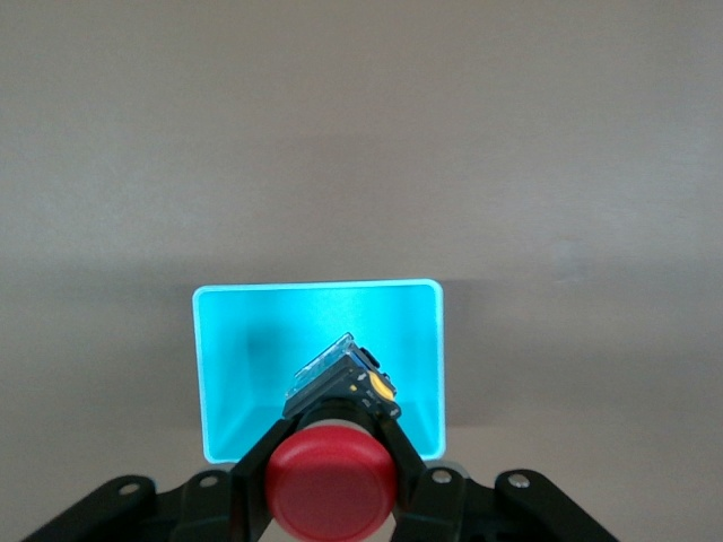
Operator: Find the depth of the red button @ (332, 482).
Robot: Looks like 0.124 m.
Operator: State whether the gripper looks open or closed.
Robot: The gripper looks closed, with its black arms meeting near the middle.
Operator: Work out whether pixel (680, 479) or the cyan tray @ (226, 338) is the more distant one.
Robot: I'd go with pixel (680, 479).
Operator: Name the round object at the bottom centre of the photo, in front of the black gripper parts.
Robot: It is a round red part that looks like a large push button.
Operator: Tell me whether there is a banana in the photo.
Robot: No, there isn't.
